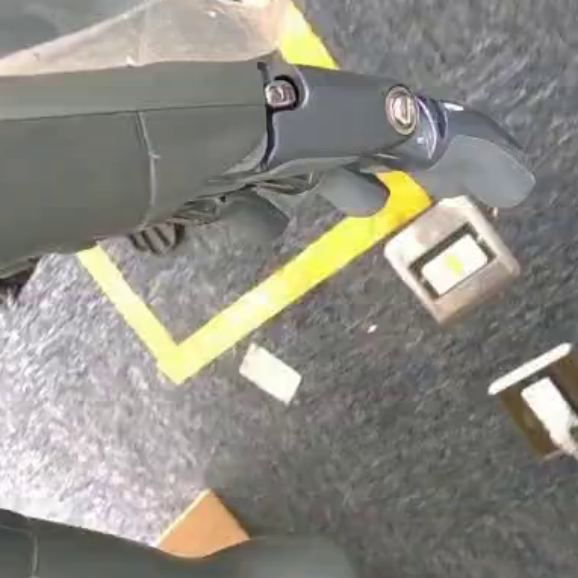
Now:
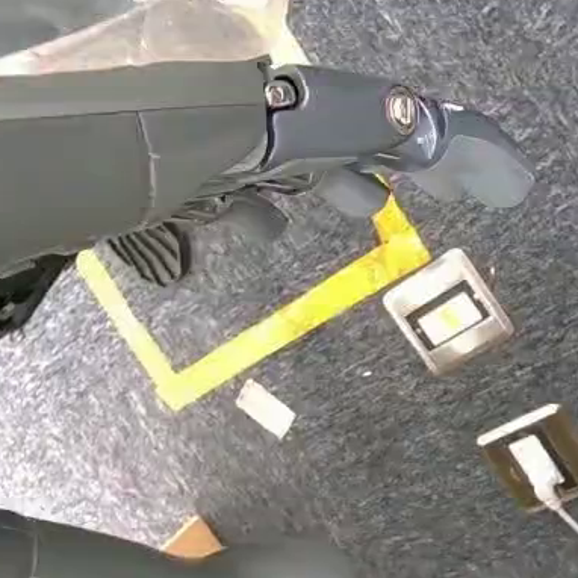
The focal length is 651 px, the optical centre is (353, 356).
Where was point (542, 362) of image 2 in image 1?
[551, 302]
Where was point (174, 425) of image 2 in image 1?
[178, 399]
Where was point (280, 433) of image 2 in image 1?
[286, 398]
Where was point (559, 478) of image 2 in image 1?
[574, 422]
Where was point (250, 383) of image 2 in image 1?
[253, 348]
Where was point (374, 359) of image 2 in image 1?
[378, 313]
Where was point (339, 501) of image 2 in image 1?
[351, 463]
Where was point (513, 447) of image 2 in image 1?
[526, 392]
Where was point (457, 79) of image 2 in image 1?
[449, 10]
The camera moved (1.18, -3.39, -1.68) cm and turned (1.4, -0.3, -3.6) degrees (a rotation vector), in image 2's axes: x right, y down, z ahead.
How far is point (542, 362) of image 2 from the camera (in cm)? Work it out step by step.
Match in image 1: (551, 302)
Lens distortion: small
With the camera's turn undone = (551, 302) rotated by (-1.4, 0.3, 3.6) degrees = (557, 331)
Disparity in y = 331 − 362 = -31 px
Pixels from centre = 331 − 356 = -25 px
Depth = (focal length × move down − pixels from centre × move ahead) / disparity = (651 × (-3.39) − (-25) × (-1.68)) / (-31) = (-2206.89 − 42) / (-31) = -2248.89 / (-31) = 72.5 cm
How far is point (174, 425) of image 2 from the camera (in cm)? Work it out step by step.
Match in image 1: (178, 399)
Lens distortion: small
With the camera's turn undone = (178, 399) rotated by (-1.4, 0.3, 3.6) degrees = (178, 404)
Disparity in y = 404 − 425 = -21 px
Pixels from centre = 404 − 356 = 48 px
Depth = (focal length × move down − pixels from centre × move ahead) / disparity = (651 × (-3.39) − 48 × (-1.68)) / (-21) = (-2206.89 − (-80.64)) / (-21) = -2126.25 / (-21) = 101.2 cm
